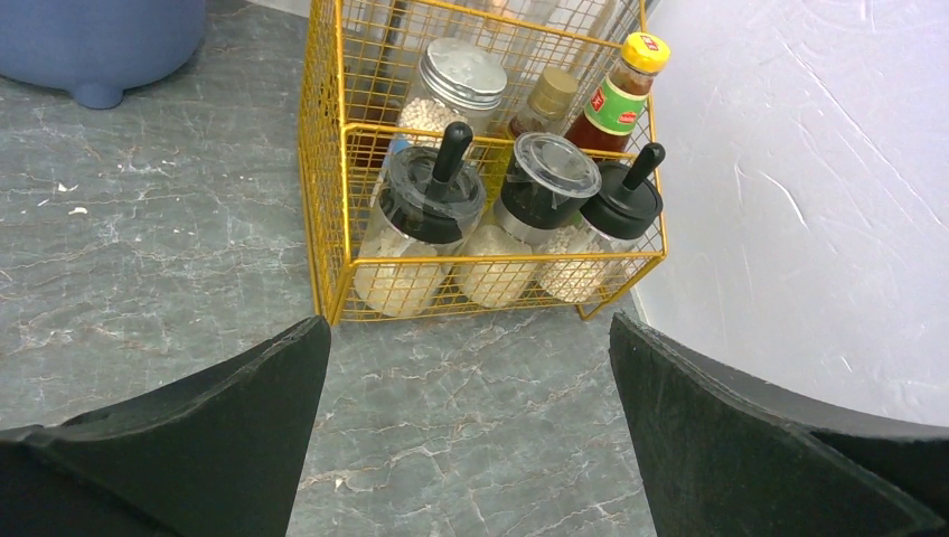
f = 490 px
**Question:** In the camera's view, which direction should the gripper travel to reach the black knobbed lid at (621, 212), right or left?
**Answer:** right

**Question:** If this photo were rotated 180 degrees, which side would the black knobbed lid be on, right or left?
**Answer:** left

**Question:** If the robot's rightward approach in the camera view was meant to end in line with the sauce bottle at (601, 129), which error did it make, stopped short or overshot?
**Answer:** stopped short

